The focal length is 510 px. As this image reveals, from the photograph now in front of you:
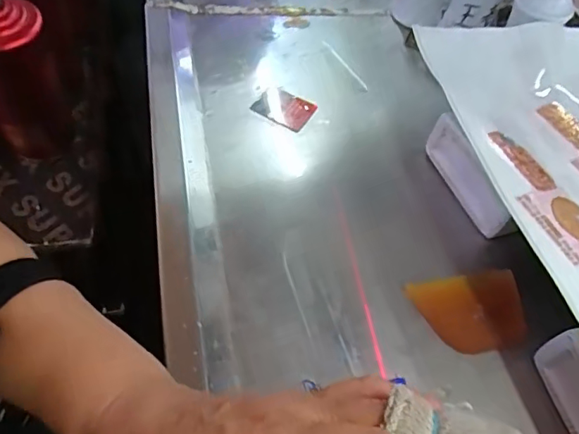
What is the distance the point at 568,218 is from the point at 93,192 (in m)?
0.485

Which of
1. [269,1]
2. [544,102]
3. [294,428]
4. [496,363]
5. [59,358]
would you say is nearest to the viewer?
[294,428]

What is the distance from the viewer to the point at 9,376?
237 millimetres

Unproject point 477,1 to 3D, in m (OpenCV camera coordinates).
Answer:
(0.190, -0.217, 0.519)

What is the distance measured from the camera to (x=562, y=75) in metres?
0.462

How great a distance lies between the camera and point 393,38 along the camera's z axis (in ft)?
1.878

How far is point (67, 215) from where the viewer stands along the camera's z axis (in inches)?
22.56

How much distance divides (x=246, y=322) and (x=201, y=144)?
0.172 m

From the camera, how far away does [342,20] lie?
583mm

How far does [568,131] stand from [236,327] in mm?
321

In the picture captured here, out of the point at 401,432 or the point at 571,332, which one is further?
the point at 571,332

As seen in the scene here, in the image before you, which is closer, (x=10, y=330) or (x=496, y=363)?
(x=10, y=330)

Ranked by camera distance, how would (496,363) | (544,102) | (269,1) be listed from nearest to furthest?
(496,363) < (544,102) < (269,1)

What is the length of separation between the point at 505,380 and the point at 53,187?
506 mm

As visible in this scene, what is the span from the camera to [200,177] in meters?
0.424

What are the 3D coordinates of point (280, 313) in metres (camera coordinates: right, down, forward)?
(-0.006, 0.067, 0.358)

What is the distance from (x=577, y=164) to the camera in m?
0.412

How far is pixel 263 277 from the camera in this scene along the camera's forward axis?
1.223ft

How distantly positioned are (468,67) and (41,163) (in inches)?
18.68

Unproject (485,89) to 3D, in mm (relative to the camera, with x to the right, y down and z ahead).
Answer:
(166, -108, 435)

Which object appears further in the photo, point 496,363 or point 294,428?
point 496,363

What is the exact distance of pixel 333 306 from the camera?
14.32 inches

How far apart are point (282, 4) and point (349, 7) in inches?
3.17
